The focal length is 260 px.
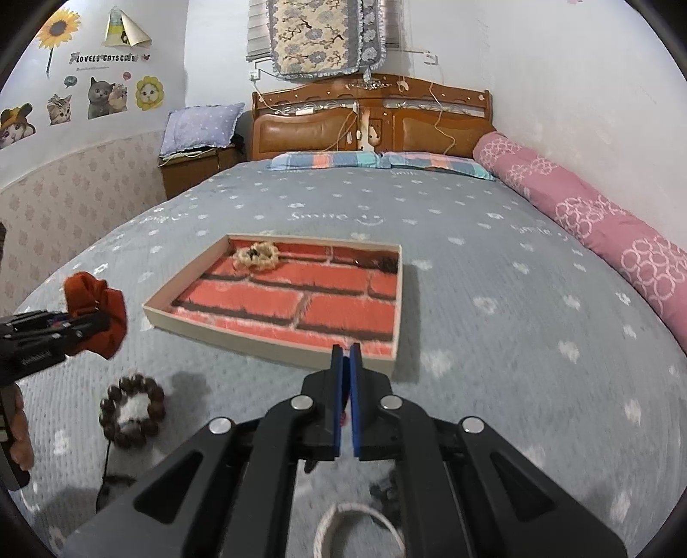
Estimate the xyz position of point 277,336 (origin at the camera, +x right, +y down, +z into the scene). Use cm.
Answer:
(-7.8, 6.4, 29.4)

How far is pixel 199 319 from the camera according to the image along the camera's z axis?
0.32m

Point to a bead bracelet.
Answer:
[132,410]

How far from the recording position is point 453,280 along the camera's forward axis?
1.288 ft

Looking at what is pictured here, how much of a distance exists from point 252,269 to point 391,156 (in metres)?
1.24

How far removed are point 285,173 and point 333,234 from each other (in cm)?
87.7

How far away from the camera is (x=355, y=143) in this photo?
1620 millimetres

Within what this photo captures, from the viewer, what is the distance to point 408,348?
28.1 cm

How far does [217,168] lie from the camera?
5.126ft

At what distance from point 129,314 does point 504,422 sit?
0.51m

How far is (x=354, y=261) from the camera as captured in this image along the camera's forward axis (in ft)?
1.45

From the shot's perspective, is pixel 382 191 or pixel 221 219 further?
pixel 382 191

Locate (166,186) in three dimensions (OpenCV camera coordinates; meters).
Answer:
(-1.417, -0.758, 1.663)

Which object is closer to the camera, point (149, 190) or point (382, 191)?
point (382, 191)

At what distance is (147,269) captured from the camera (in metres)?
0.43

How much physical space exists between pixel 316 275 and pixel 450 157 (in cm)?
137.2

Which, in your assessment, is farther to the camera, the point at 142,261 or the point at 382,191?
the point at 382,191

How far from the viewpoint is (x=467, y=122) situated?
4.792 ft
